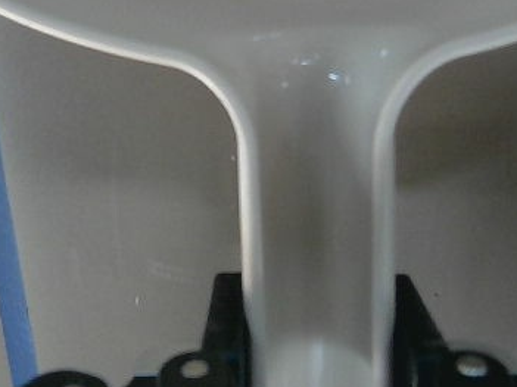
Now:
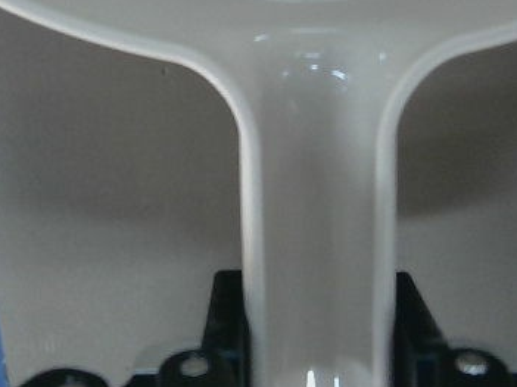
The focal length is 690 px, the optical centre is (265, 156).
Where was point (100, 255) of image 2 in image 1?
out of view
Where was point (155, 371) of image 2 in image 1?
on the gripper
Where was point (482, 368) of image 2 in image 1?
on the gripper
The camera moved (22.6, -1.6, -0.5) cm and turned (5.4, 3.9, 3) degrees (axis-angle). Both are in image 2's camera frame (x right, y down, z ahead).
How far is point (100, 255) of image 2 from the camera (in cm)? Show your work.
In image 1: out of view, so can't triangulate
Depth by eye ~ 20.7 cm
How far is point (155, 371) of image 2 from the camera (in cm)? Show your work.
In image 1: it moves with the camera, so can't triangulate
Depth by eye ~ 11.0 cm
